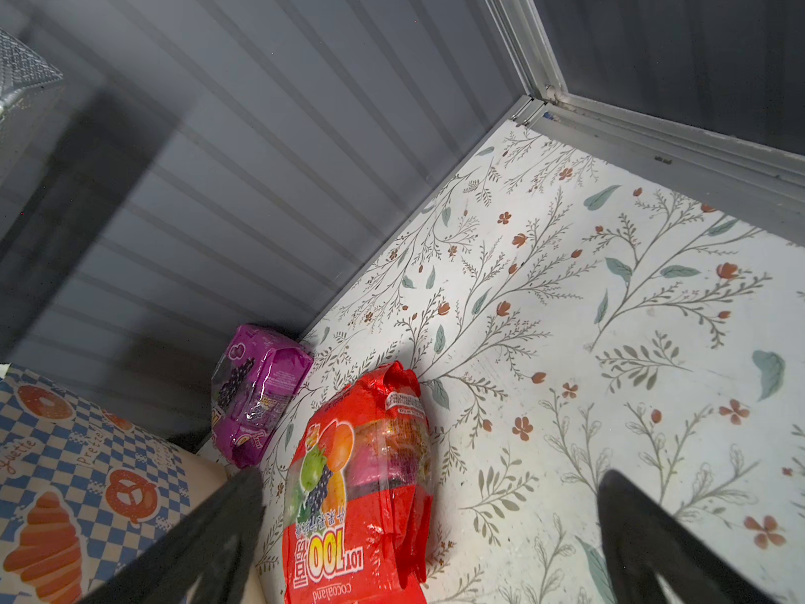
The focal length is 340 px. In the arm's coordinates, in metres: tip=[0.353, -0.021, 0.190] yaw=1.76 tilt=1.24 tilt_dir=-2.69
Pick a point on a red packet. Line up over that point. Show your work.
Red packet: at (358, 479)
Spot straight below the gripper: (601, 540)
Offset right in the picture ≈ -0.148 m
Offset up in the picture ≈ 0.041 m
Picture right, in the arm's axes = (cos(yaw), sin(yaw)) = (cos(1.76), sin(1.76)) = (-0.188, 0.982)
Picture up, in the arm's axes = (-sin(yaw), cos(yaw)) = (-0.982, -0.188)
Move = offset right * picture right + offset up * picture up = -0.148 * (-0.188, 0.982) + 0.041 * (-0.982, -0.188) = (-0.012, -0.153) m
Target = tip + move = (0.353, -0.021) + (-0.012, -0.153) = (0.341, -0.174) m
Distance to move = sqrt((-0.012)^2 + (-0.153)^2) = 0.153 m
Lined up already (within 0.02 m)? 0.153 >= 0.02, so no
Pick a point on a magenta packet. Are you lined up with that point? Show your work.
Magenta packet: at (264, 366)
Spot straight below the gripper: (601, 540)
Offset right in the picture ≈ -0.350 m
Offset up in the picture ≈ 0.196 m
Picture right, in the arm's axes = (cos(yaw), sin(yaw)) = (cos(1.76), sin(1.76)) = (-0.188, 0.982)
Picture up, in the arm's axes = (-sin(yaw), cos(yaw)) = (-0.982, -0.188)
Move = offset right * picture right + offset up * picture up = -0.350 * (-0.188, 0.982) + 0.196 * (-0.982, -0.188) = (-0.127, -0.381) m
Target = tip + move = (0.353, -0.021) + (-0.127, -0.381) = (0.226, -0.402) m
Distance to move = sqrt((-0.127)^2 + (-0.381)^2) = 0.402 m
Lined up (within 0.02 m)? 0.402 >= 0.02, so no
